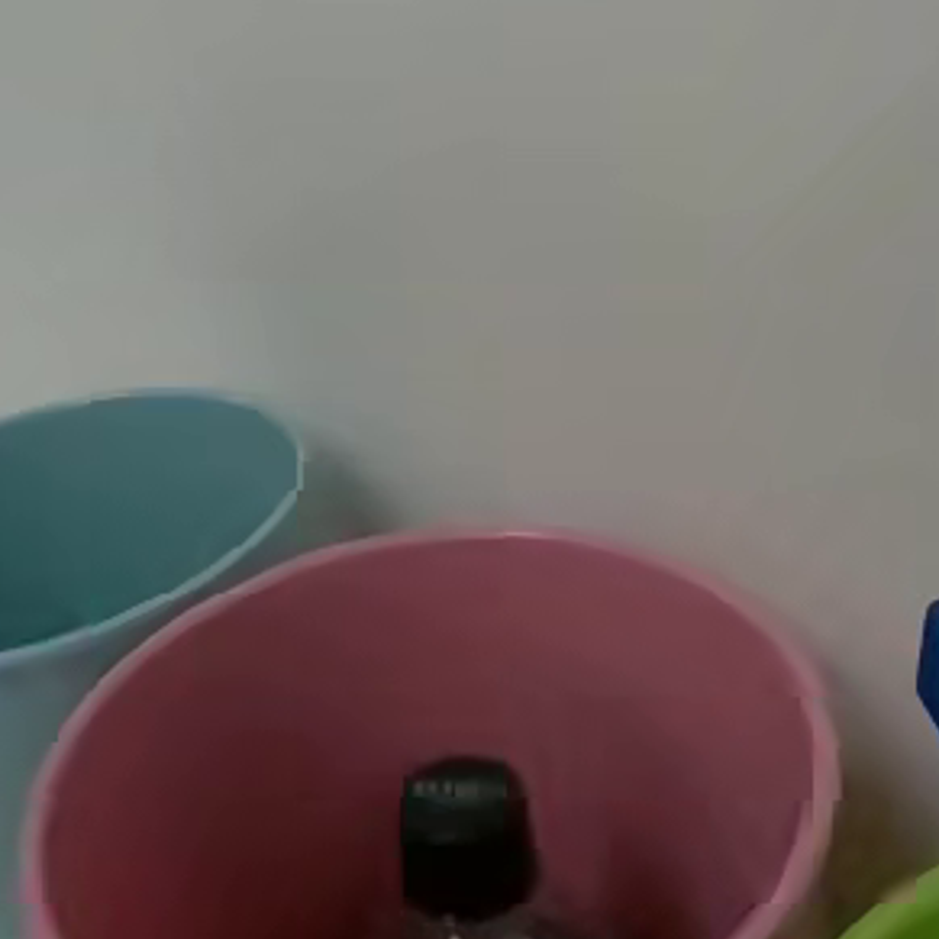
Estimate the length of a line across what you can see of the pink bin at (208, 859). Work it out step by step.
Actual span ≈ 14.1 cm
Edge pixels: (33, 926), (811, 926)
Apparent span = 811 − 33 = 778 px
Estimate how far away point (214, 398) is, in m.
0.44
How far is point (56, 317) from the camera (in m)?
0.56
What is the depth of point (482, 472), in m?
0.39
